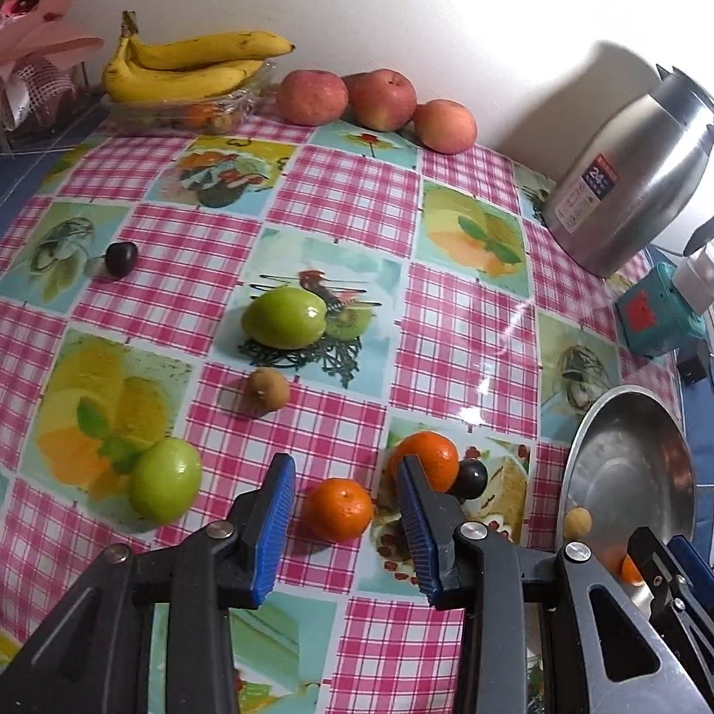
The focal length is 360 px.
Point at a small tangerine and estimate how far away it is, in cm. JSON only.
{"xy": [340, 509], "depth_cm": 17.3}
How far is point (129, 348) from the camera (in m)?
0.213
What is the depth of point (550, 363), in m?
0.264
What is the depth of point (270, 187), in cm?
27.9
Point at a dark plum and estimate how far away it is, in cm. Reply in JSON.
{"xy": [472, 477], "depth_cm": 20.0}
